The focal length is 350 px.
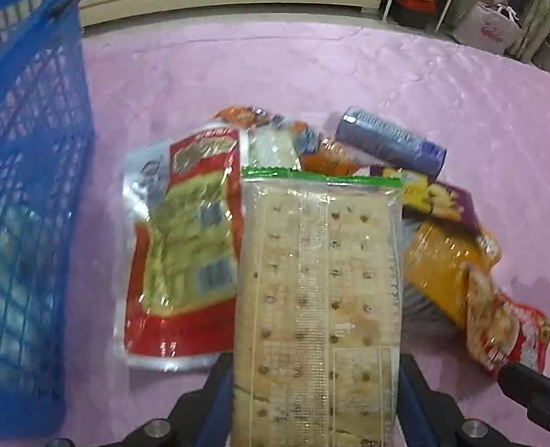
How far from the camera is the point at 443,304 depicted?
16.0cm

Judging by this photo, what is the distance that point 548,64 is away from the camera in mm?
1432

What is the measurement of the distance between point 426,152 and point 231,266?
15.5 cm

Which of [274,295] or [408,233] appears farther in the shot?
[408,233]

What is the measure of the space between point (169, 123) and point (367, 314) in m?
0.205

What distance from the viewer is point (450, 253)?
17.6 cm

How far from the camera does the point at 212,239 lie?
174mm

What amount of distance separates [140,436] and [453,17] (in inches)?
75.17

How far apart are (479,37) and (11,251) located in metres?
1.836

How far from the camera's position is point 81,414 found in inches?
5.35

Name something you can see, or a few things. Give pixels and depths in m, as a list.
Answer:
- pink table (509, 83): 0.355 m

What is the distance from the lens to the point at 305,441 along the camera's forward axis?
0.089 m

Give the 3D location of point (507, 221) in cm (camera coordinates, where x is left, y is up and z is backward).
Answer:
(-17.4, 0.6, -22.4)

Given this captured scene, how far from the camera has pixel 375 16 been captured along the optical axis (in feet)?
4.624

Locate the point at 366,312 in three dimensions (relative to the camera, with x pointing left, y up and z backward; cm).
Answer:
(-3.0, -2.9, -10.9)

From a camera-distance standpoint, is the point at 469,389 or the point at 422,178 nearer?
the point at 469,389

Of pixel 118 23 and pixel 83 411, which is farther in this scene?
pixel 118 23

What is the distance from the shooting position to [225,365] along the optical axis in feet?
0.331
